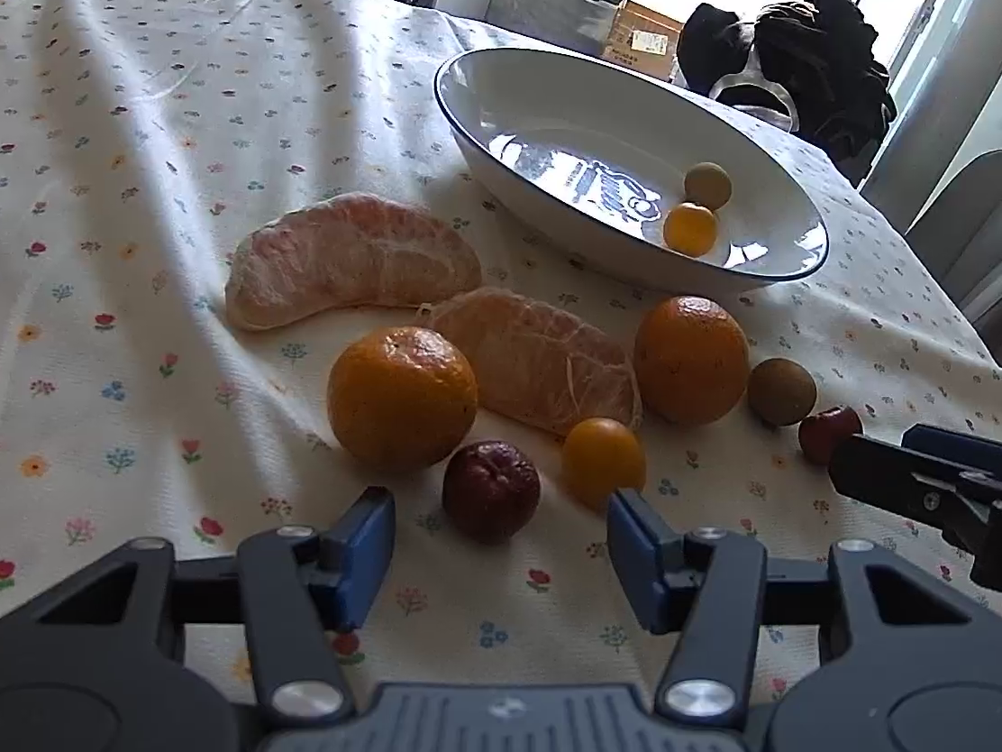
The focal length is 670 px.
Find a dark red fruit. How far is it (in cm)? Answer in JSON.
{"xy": [489, 484], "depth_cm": 16.6}
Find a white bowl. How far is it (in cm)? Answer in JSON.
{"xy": [584, 147], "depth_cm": 35.7}
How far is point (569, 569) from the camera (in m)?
0.173
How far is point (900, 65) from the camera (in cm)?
133.4
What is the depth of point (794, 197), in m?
0.339
